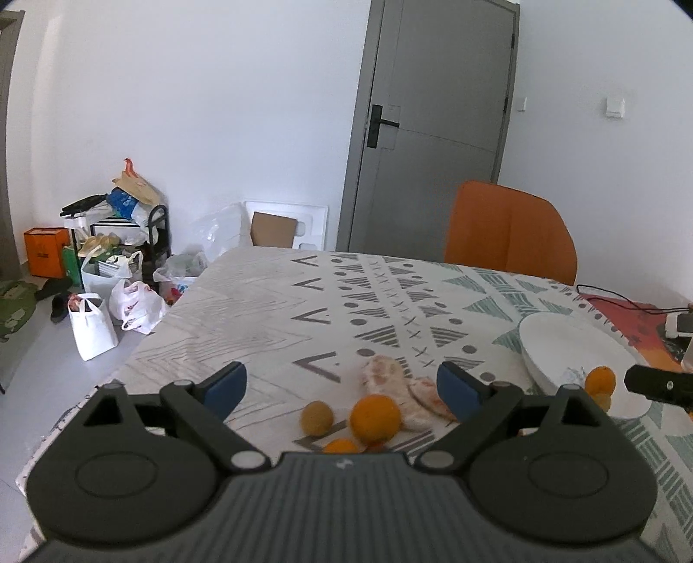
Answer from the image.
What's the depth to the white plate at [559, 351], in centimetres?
34.8 centimetres or so.

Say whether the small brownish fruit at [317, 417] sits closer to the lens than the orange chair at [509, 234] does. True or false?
true

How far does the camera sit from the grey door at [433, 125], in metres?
1.545 metres, roughly.

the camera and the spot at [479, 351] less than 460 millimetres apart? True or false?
true

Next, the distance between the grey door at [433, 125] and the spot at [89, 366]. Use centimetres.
Around 210.4 centimetres.

